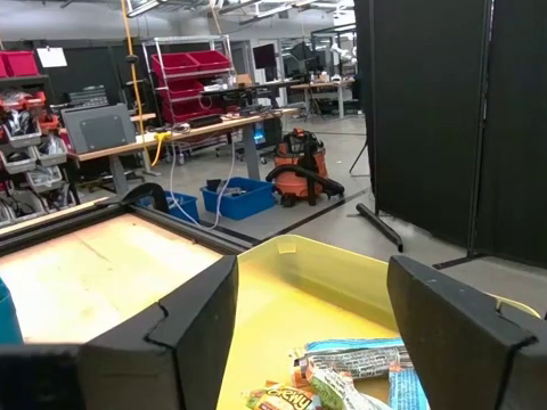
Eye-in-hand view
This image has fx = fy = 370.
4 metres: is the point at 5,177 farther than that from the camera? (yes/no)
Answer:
No
